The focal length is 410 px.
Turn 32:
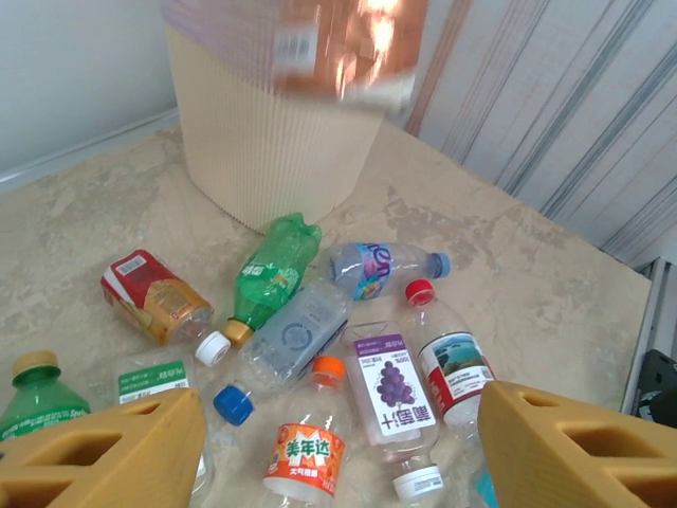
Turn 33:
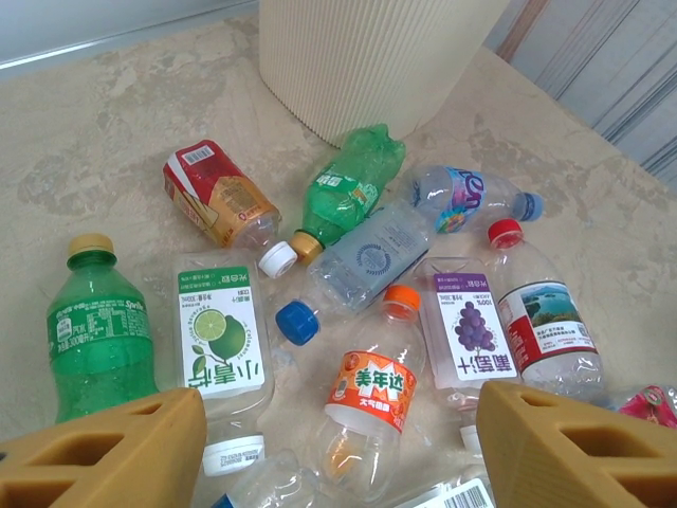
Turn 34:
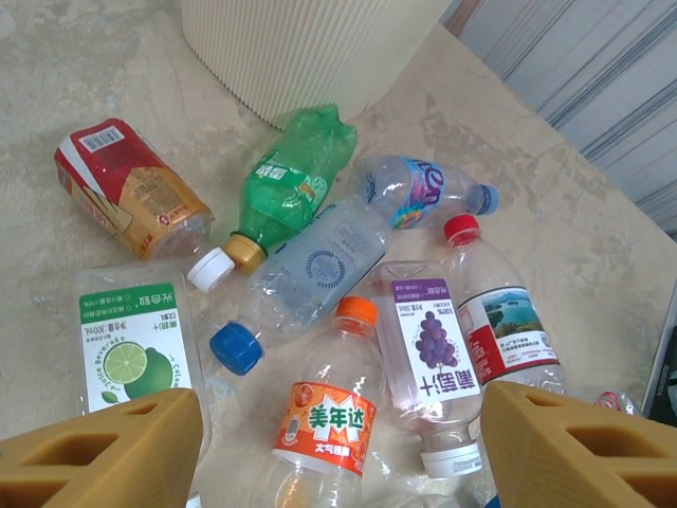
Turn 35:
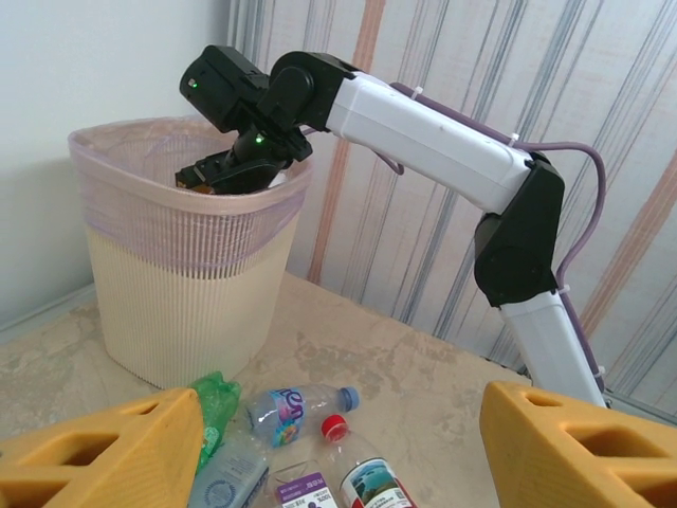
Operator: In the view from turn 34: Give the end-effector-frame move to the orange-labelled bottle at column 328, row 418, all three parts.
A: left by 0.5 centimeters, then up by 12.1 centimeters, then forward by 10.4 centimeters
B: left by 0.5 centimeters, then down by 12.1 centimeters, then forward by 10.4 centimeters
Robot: B
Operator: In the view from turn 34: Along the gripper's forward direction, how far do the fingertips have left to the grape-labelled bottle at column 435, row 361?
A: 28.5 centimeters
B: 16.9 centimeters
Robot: B
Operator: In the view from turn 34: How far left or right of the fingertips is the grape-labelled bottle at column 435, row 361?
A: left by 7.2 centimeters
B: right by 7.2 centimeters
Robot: B
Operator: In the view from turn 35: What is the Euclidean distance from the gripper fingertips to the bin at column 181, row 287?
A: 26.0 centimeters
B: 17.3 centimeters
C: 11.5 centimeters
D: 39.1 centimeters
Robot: D
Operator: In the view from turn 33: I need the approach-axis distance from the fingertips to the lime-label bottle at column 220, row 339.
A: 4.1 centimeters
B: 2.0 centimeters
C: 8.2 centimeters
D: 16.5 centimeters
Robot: D
